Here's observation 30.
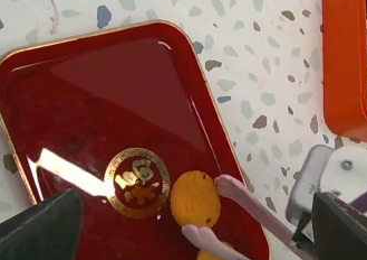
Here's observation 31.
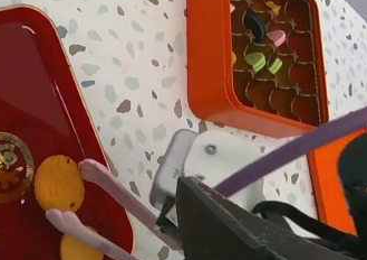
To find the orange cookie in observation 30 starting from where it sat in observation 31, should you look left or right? Right.
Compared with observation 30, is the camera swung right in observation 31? Yes.
